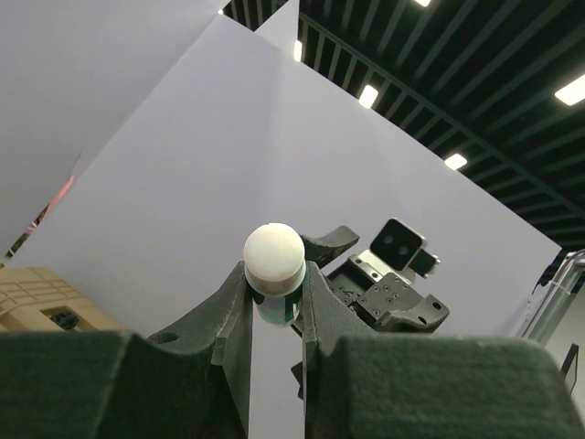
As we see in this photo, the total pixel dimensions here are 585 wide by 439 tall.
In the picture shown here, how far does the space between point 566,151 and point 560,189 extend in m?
0.40

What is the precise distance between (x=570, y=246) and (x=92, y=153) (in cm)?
352.5

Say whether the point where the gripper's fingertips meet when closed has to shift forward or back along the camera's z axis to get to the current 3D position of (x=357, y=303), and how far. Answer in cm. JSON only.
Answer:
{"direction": "forward", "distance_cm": 15.6}

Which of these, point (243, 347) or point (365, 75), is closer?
point (243, 347)

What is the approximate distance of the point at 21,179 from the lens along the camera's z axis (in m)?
0.72

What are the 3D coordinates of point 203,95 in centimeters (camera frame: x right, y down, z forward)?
(-22.1, -30.7, 85.5)

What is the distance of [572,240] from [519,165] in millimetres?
942

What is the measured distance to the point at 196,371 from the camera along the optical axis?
0.06 metres

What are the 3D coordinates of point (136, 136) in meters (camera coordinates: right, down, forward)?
(-0.378, -0.207, 0.848)

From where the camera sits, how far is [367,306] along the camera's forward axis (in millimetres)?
302

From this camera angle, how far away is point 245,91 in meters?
0.85

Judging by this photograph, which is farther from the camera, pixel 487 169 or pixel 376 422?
pixel 487 169

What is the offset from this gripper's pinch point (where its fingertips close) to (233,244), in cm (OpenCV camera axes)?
(-13.3, 2.8, 66.2)

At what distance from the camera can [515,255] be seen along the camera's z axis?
80.8 cm

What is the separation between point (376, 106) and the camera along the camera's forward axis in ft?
10.15

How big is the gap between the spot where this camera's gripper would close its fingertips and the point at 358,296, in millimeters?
177

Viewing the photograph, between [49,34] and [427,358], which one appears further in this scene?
[49,34]

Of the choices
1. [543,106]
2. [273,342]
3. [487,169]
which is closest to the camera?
[273,342]

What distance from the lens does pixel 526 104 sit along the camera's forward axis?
2.08 meters

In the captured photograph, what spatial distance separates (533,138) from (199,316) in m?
2.77

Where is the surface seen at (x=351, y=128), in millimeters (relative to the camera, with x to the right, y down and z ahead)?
(130, -222, 835)

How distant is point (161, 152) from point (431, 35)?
1.95 m

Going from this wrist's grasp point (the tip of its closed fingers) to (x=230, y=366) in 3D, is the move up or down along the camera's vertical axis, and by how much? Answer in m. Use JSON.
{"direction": "down", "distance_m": 0.018}

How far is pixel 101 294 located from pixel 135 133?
0.38 metres

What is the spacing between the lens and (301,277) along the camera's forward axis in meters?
0.12

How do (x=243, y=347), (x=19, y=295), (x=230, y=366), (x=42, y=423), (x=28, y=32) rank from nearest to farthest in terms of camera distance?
(x=42, y=423)
(x=230, y=366)
(x=243, y=347)
(x=28, y=32)
(x=19, y=295)

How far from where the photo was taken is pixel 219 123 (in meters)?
0.84
